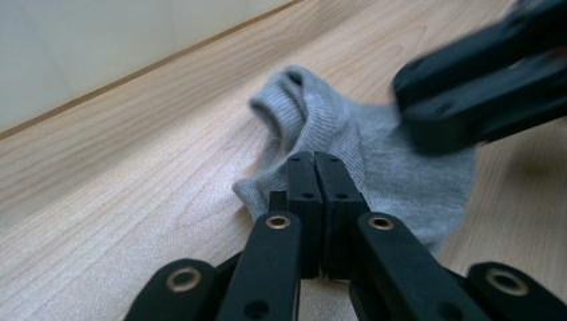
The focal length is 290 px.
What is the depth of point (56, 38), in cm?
11.2
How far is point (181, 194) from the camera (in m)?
0.119
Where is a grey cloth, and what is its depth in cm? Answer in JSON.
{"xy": [413, 185], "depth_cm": 11.1}
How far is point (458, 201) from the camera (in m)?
0.109
